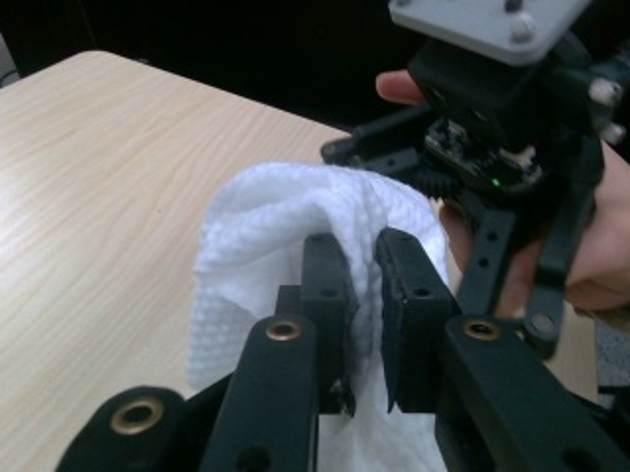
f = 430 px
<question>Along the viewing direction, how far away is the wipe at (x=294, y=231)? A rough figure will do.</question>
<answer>10 cm</answer>
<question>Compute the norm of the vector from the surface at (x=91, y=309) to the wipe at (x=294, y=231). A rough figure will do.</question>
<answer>24 cm</answer>
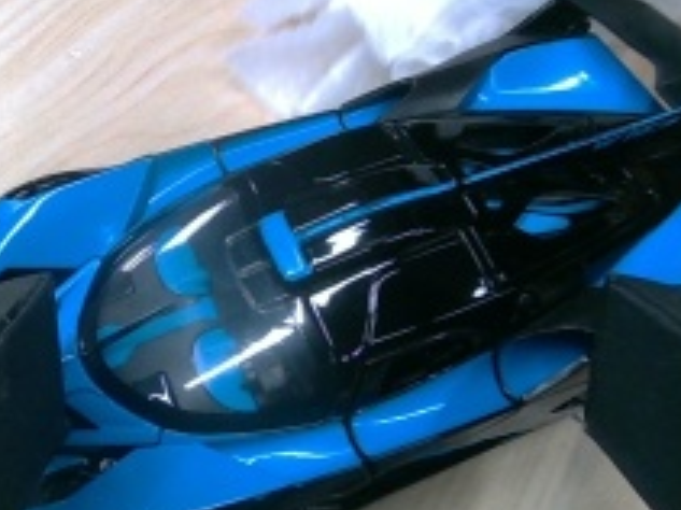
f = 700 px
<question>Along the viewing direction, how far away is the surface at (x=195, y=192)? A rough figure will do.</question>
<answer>10 cm</answer>
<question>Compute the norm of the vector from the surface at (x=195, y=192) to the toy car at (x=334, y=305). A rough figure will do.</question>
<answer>3 cm</answer>
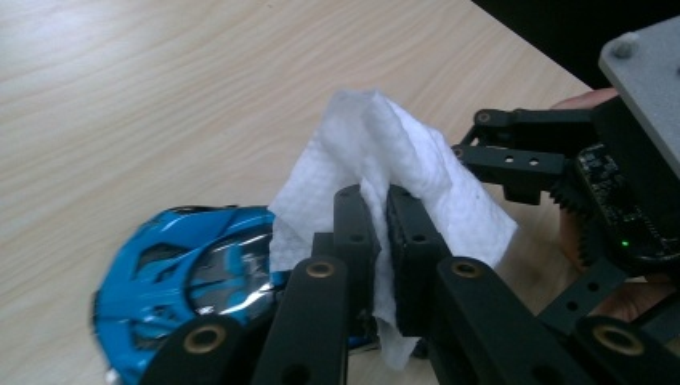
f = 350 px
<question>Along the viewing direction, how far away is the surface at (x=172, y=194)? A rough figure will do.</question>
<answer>17 cm</answer>
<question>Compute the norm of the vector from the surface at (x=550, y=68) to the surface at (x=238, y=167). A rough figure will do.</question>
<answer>31 cm</answer>
